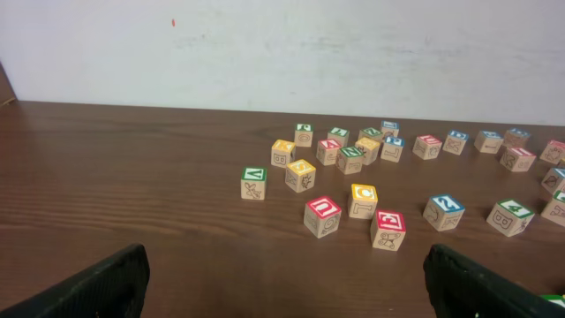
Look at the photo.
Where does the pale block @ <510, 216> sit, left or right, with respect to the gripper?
right
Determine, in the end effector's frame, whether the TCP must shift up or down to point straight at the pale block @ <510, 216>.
down
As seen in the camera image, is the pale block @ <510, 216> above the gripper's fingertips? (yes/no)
yes
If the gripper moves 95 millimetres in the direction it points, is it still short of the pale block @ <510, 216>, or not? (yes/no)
yes
